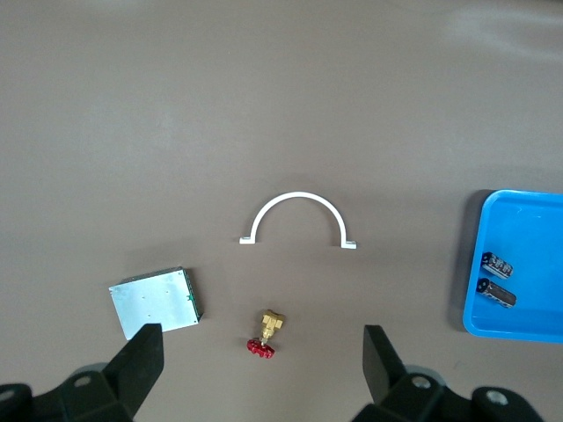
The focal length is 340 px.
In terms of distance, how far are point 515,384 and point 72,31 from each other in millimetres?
1006

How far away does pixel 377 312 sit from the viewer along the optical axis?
2.038 ft

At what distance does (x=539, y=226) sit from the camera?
604 millimetres

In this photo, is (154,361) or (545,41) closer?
(154,361)

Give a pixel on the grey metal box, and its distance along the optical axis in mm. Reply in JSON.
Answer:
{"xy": [157, 301], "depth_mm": 574}

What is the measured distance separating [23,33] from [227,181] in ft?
1.31

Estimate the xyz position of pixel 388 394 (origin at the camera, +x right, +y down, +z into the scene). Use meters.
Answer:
(0.031, 0.054, 0.101)

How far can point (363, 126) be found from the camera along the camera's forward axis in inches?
22.70

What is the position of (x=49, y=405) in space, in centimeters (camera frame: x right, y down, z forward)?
(-7.0, 5.7, 10.1)

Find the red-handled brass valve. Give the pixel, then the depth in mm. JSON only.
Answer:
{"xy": [266, 334], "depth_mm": 595}

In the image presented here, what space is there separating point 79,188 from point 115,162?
0.08 meters

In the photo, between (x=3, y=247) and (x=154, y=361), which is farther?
(x=3, y=247)

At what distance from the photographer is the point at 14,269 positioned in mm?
595

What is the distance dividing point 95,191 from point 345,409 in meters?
0.61

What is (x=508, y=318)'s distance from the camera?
621 millimetres

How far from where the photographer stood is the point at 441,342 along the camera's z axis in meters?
0.63

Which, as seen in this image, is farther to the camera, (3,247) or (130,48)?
(3,247)

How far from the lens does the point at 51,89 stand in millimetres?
557

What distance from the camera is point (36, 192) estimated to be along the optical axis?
0.58m
